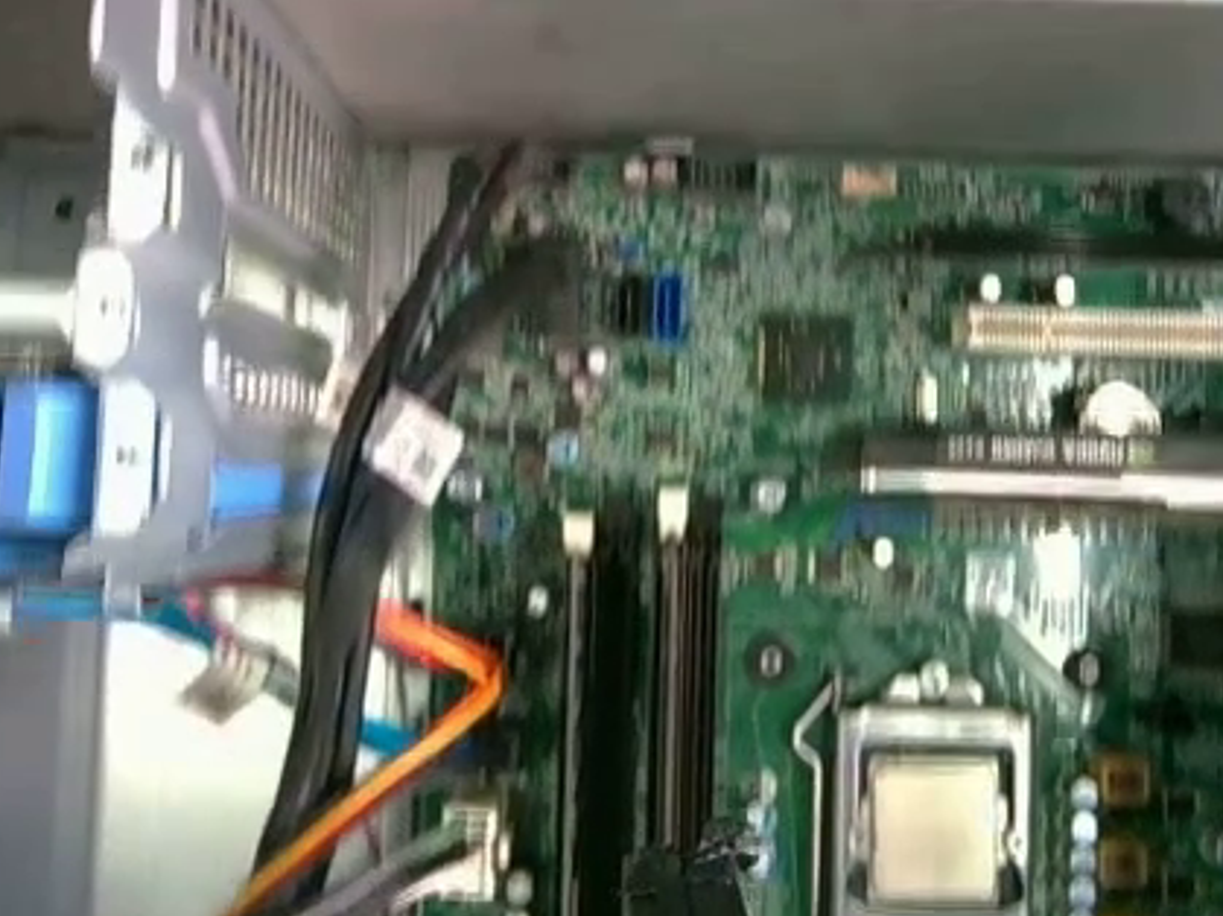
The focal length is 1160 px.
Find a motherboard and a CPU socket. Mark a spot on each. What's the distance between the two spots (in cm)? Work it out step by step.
Motherboard: pixel (967, 541), depth ≈ 27.4 cm
CPU socket: pixel (929, 838), depth ≈ 26.4 cm
Difference across the image ≈ 6.8 cm
Depth difference = 27.4 − 26.4 = 1.0 cm
Total distance = √(difference across the image² + depth difference²) = √(6.8² + 1.0²) = 6.9 cm
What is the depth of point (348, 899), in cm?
22.5
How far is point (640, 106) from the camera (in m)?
0.25
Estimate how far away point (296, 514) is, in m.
0.23
